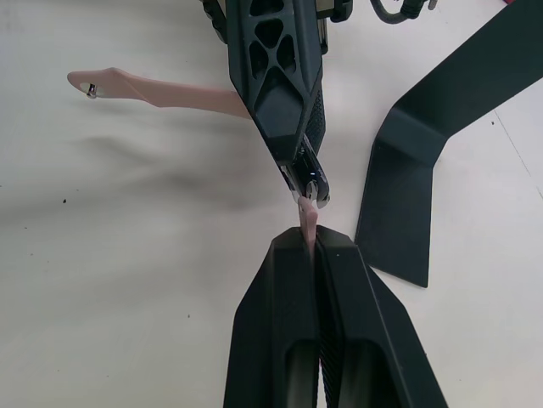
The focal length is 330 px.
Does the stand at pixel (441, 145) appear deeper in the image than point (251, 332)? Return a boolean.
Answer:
True
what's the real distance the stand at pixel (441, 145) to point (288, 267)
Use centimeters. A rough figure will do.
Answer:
~22 cm
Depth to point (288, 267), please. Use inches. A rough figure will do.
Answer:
~3 in
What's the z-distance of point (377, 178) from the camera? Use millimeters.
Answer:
~221 mm
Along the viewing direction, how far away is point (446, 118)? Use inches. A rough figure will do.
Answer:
~9 in
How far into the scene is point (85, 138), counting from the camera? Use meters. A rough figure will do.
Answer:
~0.16 m
